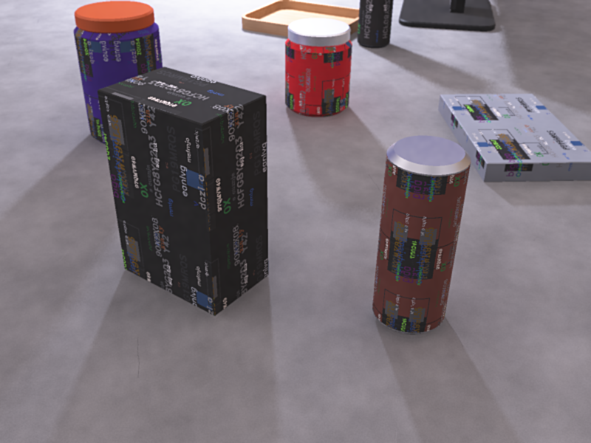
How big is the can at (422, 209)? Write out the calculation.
True size: about 13.9 cm
Edges: (410, 334), (430, 135)
Apparent size = sqrt((430 - 410)^2 + (334 - 135)^2) = 200 px
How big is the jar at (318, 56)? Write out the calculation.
True size: about 11.9 cm
Edges: (318, 18), (318, 117)
Apparent size = 117 - 18 = 99 px
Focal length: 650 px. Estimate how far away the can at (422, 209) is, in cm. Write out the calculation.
Depth = focal length * true size / apparent size = 650 * 13.9 / 200 = 45.2 cm
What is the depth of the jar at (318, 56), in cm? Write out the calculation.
Depth = focal length * true size / apparent size = 650 * 11.9 / 99 = 78.1 cm
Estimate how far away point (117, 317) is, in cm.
47.9
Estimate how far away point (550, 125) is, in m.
0.736
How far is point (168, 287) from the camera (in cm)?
50.1
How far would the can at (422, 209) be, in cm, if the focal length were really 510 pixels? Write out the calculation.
Depth = focal length * true size / apparent size = 510 * 13.9 / 200 = 35.4 cm
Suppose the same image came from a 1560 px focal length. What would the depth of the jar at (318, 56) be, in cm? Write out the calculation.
Depth = focal length * true size / apparent size = 1560 * 11.9 / 99 = 187.5 cm
